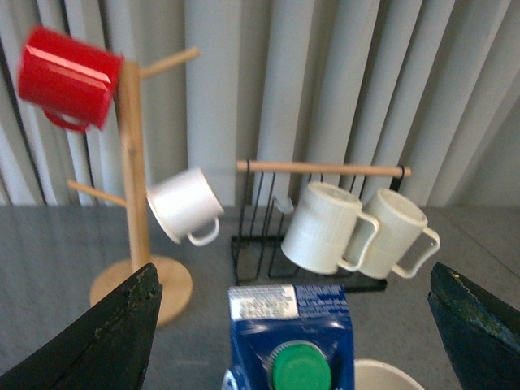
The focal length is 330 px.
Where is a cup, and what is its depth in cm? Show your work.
Pixel: (184, 205)
Opposite edges: (161, 225), (215, 196)
Span in pixels = sqrt((215 - 161)^2 + (225 - 196)^2) = 61 px
Real span: about 6.8 cm
Depth = focal length * real span / span in pixels = 330 * 6.8 / 61 = 36.8 cm
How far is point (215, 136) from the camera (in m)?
0.564
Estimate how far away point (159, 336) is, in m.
0.381
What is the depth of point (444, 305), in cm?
9.0
